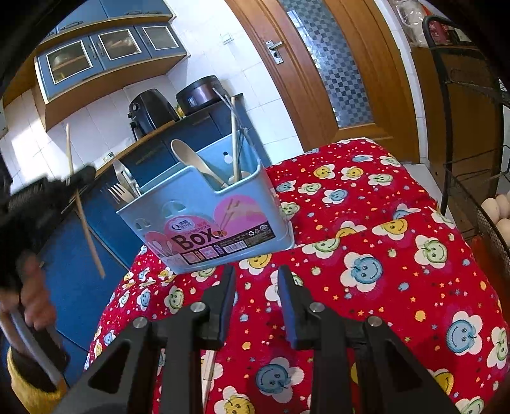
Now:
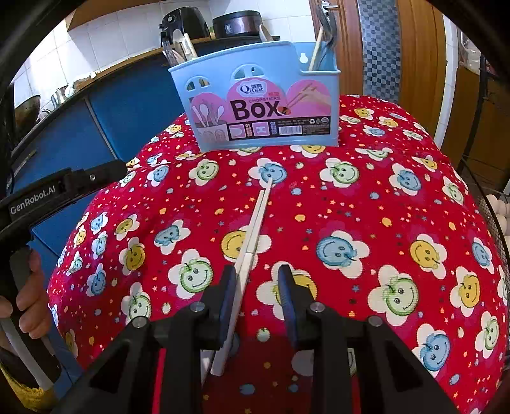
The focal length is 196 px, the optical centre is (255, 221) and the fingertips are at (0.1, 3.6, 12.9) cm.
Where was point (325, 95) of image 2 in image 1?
[252, 205]
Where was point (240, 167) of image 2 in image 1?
[198, 296]
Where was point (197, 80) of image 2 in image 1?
[140, 221]
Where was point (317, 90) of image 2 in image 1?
[241, 203]
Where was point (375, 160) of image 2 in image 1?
[322, 259]
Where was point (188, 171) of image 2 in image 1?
[163, 299]
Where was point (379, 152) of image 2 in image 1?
[330, 242]
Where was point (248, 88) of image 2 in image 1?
[178, 225]
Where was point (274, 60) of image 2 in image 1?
[189, 191]
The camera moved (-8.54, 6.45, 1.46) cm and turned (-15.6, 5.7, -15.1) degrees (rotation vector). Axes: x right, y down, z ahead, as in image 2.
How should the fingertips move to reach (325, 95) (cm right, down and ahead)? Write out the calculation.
Same point in image 1: (252, 205)
Lens distortion: too large to triangulate
Depth ≈ 16.8 cm
Right of the camera ≈ 7.4 cm
Down from the camera ≈ -13.4 cm
From the fingertips = (right, down, depth) - fingertips = (7.4, -13.4, 16.8) - (0.1, 3.6, 12.9) = (7.3, -17.0, 3.9) cm
Between the fingers? no
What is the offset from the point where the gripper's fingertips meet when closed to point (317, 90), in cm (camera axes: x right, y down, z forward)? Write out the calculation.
Same point in image 1: (241, 203)
Lens distortion: too large to triangulate
Depth ≈ 16.4 cm
Right of the camera ≈ 6.4 cm
Down from the camera ≈ -13.7 cm
From the fingertips = (right, down, depth) - fingertips = (6.4, -13.7, 16.4) - (0.1, 3.6, 12.9) = (6.3, -17.3, 3.5) cm
Between the fingers? no
